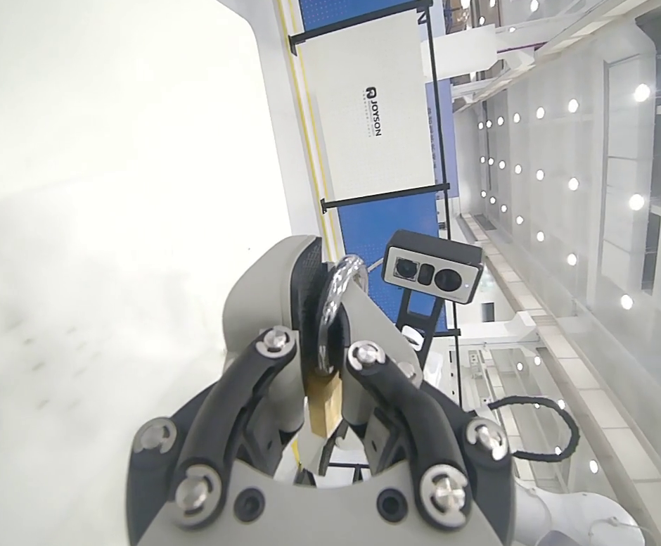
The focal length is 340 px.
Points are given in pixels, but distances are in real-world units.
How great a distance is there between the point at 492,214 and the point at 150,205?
9753 mm

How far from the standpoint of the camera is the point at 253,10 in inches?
85.41

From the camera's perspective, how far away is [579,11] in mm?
4855

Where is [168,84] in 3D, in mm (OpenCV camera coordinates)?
(-168, -196, 339)

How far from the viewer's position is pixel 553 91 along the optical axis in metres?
6.47

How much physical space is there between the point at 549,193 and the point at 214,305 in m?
8.45

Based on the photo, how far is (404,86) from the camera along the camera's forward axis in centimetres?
275.8

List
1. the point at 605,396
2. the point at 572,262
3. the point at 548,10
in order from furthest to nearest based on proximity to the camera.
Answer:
the point at 572,262 > the point at 605,396 > the point at 548,10

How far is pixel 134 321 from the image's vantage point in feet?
0.94

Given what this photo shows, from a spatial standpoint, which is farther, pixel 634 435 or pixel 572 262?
pixel 572 262

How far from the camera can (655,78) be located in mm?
4380

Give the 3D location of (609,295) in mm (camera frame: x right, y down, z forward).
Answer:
(5128, 421, 6011)

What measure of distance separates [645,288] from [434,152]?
16.207ft

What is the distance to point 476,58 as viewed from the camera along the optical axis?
586.6 centimetres

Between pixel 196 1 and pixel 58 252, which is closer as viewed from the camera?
pixel 58 252

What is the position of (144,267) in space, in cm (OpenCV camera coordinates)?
(-16.8, -0.5, 29.9)

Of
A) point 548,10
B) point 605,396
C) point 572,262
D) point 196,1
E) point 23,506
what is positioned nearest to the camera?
point 23,506

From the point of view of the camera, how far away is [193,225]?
37.1cm

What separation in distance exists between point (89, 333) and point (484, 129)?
9425 mm

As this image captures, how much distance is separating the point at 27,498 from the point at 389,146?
3136 mm

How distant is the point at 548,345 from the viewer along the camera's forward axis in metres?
7.07

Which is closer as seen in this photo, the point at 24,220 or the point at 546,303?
the point at 24,220

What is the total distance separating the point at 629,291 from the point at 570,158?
2.69 meters
